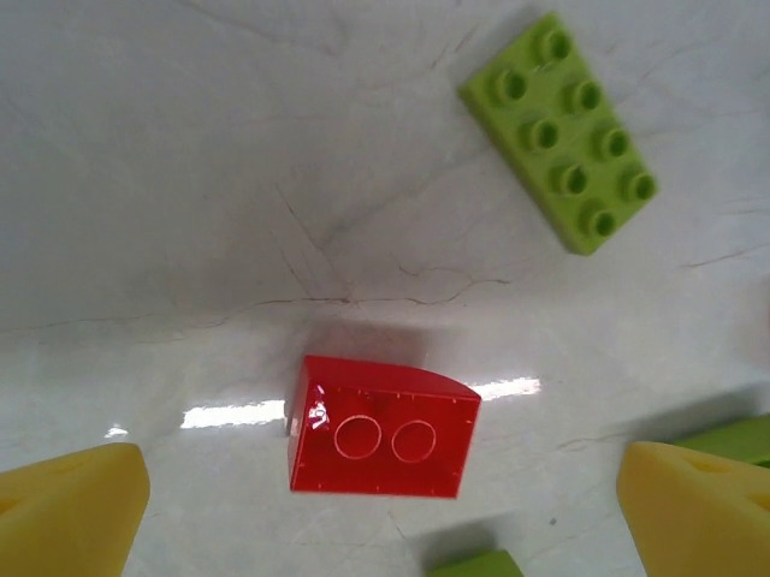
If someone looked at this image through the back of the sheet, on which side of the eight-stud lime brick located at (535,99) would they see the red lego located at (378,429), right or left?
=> right
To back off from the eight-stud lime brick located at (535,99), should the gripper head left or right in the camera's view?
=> left
